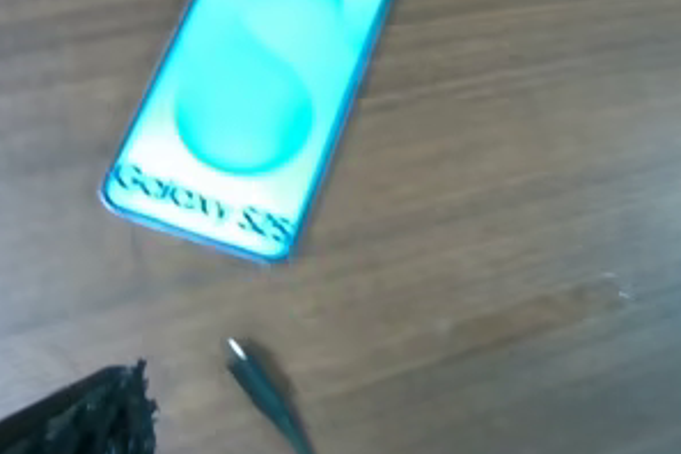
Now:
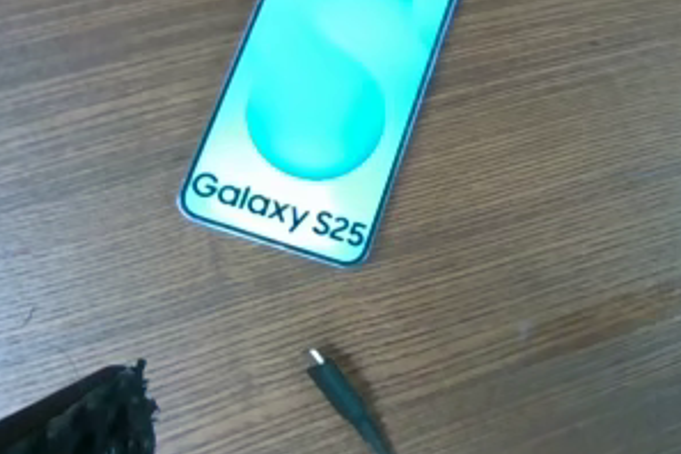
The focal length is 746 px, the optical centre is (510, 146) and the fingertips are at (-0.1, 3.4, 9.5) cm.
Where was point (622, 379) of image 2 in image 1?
[540, 378]
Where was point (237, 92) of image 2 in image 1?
[165, 88]
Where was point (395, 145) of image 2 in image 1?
[323, 145]
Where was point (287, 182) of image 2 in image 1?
[214, 177]
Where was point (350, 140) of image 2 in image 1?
[278, 138]
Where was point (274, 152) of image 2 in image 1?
[201, 147]
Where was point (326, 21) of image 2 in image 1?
[258, 24]
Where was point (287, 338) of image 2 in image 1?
[207, 332]
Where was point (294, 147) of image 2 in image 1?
[222, 143]
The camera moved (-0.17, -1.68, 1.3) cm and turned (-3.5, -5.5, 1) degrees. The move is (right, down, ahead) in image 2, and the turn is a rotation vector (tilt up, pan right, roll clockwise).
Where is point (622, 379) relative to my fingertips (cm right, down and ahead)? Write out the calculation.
Same point in image 1: (540, 378)
Lens distortion: small
Without the rotation = (540, 378) rotated by (3.5, 5.5, -1) degrees = (615, 329)
Shift in y = 329 - 379 = -50 px
Pixels from centre = 329 - 146 = 183 px
Depth = (focal length × move down - pixels from centre × move ahead) / shift = (746 × (-1.68) - 183 × 1.3) / (-50) = (-1253.28 - 237.9) / (-50) = -1491.18 / (-50) = 29.8 cm
Right of the camera = (x - centre x) × depth / focal length = (622 - 510) × 29.8 / 746 = 4.5 cm
Down from the camera = (y - centre y) × depth / focal length = (379 - 146) × 29.8 / 746 = 9.3 cm
From the fingertips = (right, down, depth) - fingertips = (4.5, 9.3, 29.8) - (-0.1, 3.4, 9.5) = (4.6, 5.9, 20.3) cm
Would the fingertips close on that exact spot? no
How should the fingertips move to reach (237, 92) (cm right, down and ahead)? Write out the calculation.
Same point in image 1: (165, 88)
Lens distortion: small
Without the rotation = (165, 88) rotated by (3.5, 5.5, -1) degrees = (245, 50)
Shift in y = 50 - 92 = -42 px
Pixels from centre = 50 - 146 = -96 px
Depth = (focal length × move down - pixels from centre × move ahead) / shift = (746 × (-1.68) - (-96) × 1.3) / (-42) = (-1253.28 - (-124.8)) / (-42) = -1128.48 / (-42) = 26.9 cm
Right of the camera = (x - centre x) × depth / focal length = (237 - 510) × 26.9 / 746 = -9.8 cm
Down from the camera = (y - centre y) × depth / focal length = (92 - 146) × 26.9 / 746 = -1.9 cm
From the fingertips = (right, down, depth) - fingertips = (-9.8, -1.9, 26.9) - (-0.1, 3.4, 9.5) = (-9.7, -5.3, 17.4) cm
Would the fingertips close on that exact spot? no
